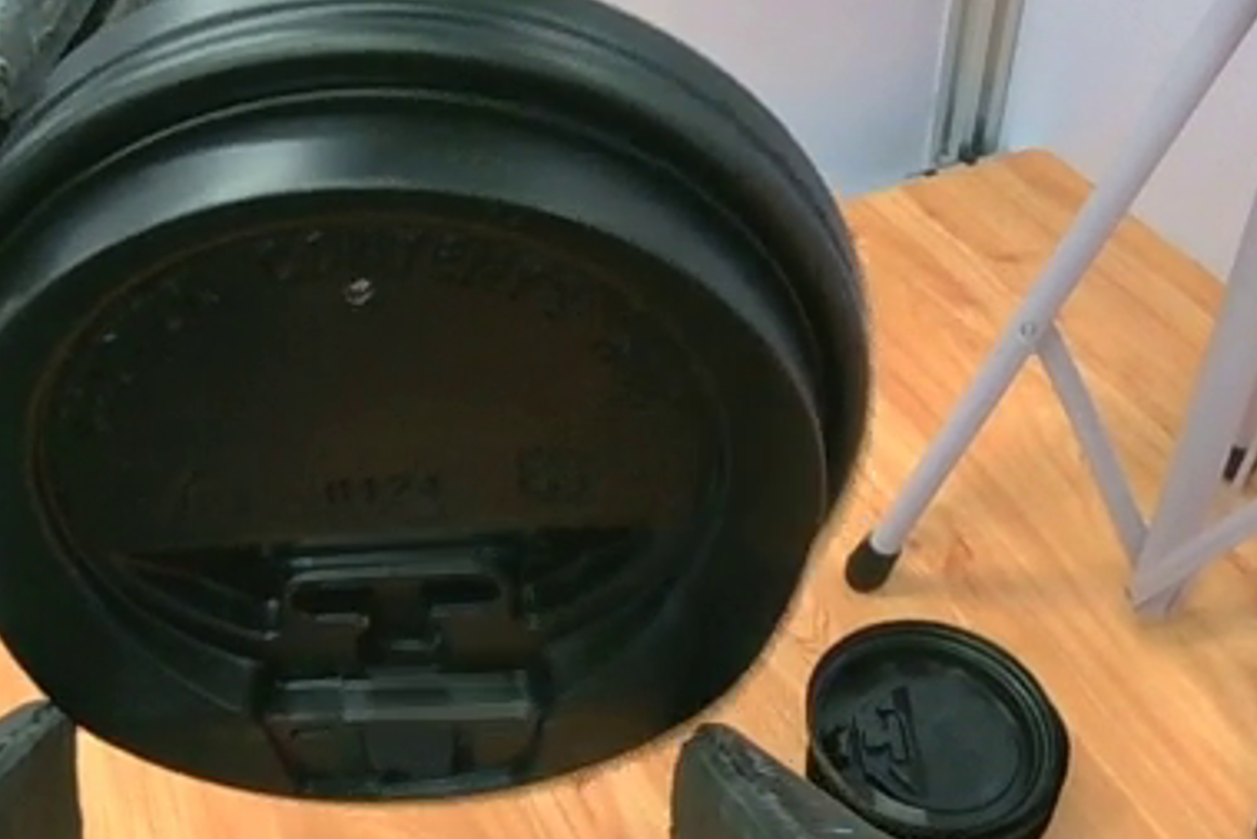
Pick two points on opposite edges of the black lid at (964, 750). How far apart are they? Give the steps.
Actual size ≈ 9.7 cm
Endpoints: (812, 674), (1058, 797)
Apparent size = √((1058 - 812)² + (797 - 674)²) = 275 px
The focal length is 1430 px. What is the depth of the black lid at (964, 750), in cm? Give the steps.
Distance from the camera = focal length · actual size / apparent size = 1430 · 9.7 / 275 = 50.4 cm
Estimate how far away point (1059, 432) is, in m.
0.705
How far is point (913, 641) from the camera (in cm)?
55.4
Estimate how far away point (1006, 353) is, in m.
0.538
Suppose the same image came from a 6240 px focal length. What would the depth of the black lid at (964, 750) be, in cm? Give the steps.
Distance from the camera = focal length · actual size / apparent size = 6240 · 9.7 / 275 = 220.1 cm
